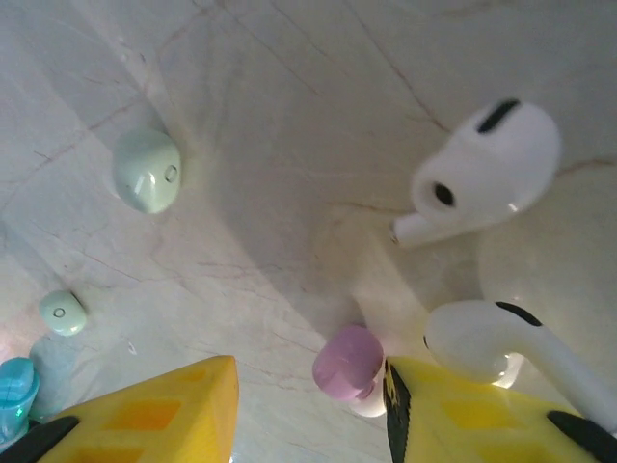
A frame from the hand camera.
Is the arm lined up on the tiny pastel purple plastic earbud @ (348, 366), give or take 20 millimetres? Answer yes or no. -> yes
From the wrist camera view, how far is the white earbud @ (497, 163) from the fingertips? No need to be exact. Write numbers in words. -> sixty-six millimetres
What distance is the tiny pastel purple plastic earbud @ (348, 366) from the camera at? No need to be exact. Write numbers in words. -> ninety-two millimetres
